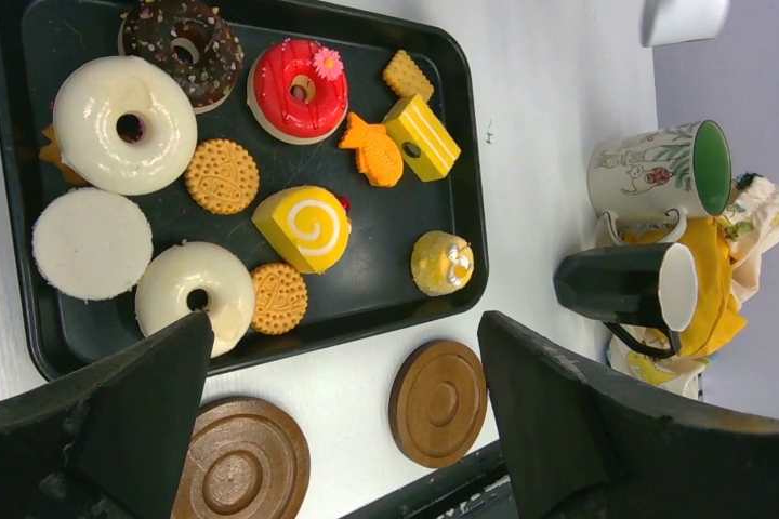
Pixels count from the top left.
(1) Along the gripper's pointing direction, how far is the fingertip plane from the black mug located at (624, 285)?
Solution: Approx. 180 mm.
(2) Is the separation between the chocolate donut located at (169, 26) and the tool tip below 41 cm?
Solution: Yep.
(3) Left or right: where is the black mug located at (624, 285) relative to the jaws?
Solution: Right.
